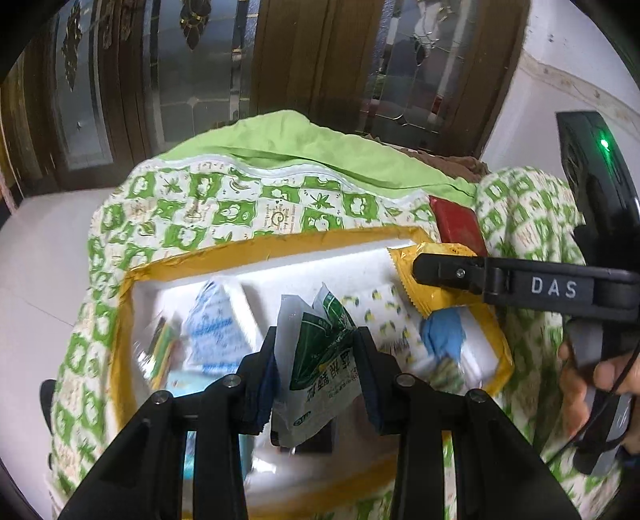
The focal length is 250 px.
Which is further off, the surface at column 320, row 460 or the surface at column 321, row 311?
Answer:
surface at column 320, row 460
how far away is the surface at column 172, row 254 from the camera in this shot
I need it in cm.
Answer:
21.2
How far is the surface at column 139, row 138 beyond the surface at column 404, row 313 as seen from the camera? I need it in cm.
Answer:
61.1
